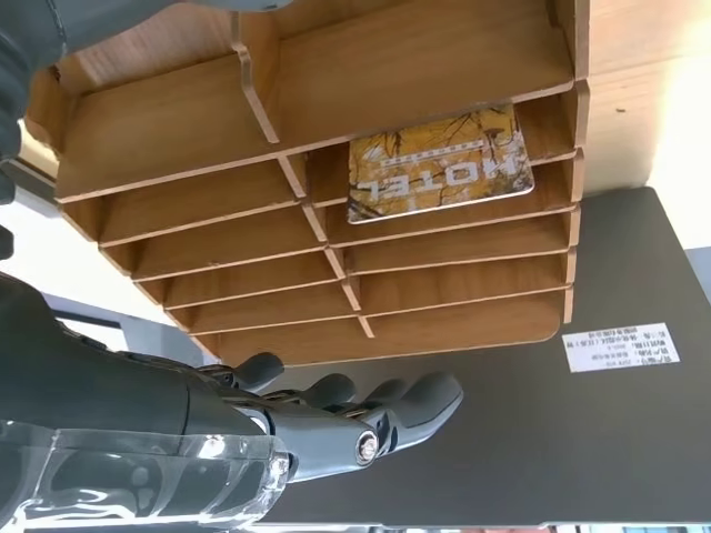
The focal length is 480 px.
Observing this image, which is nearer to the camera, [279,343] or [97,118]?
[97,118]

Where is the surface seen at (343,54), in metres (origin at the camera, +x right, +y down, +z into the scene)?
(-0.004, -0.075, 0.170)

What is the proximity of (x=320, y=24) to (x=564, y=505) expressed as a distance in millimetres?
282

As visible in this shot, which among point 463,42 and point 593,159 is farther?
point 593,159

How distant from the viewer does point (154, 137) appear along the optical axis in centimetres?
18.3

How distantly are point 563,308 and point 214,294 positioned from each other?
172 millimetres

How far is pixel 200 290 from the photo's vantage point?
0.24m

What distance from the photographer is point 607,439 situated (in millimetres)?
290

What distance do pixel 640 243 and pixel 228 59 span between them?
317 millimetres

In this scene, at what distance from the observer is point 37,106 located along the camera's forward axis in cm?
18.7

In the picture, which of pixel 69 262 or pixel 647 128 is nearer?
pixel 647 128

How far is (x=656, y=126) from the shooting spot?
0.32 m

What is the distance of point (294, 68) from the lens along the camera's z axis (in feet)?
0.57

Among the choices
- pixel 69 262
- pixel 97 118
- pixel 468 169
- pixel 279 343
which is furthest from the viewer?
pixel 69 262

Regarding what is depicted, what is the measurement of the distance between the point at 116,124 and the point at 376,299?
0.14 meters

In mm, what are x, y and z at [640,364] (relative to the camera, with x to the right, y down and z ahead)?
(180, 62, 308)

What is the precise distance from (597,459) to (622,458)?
14 mm

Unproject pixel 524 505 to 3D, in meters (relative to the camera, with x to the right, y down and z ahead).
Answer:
(0.100, 0.142, 0.284)

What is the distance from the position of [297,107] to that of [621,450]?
268 mm

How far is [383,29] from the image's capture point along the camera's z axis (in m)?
0.17

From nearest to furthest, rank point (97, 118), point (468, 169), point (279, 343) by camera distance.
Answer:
point (468, 169)
point (97, 118)
point (279, 343)

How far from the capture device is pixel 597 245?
0.37m

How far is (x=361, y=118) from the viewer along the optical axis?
0.16 meters
